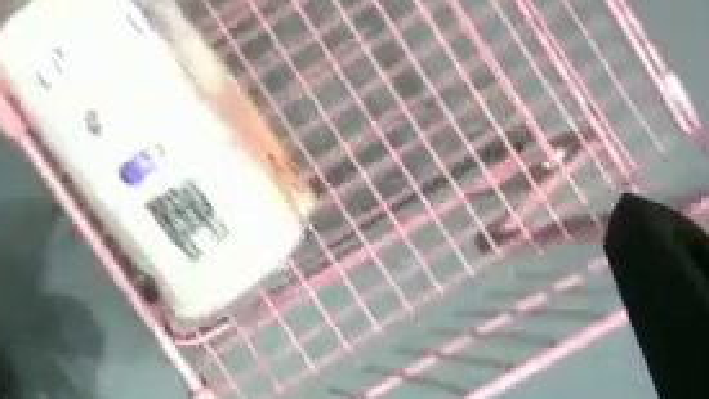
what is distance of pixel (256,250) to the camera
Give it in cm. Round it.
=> roughly 39cm
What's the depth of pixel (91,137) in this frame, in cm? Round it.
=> roughly 37cm
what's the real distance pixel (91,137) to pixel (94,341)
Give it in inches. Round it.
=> roughly 29in
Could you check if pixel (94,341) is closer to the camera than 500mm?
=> no
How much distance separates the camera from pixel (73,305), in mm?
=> roughly 1033mm
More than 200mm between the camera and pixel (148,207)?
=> yes
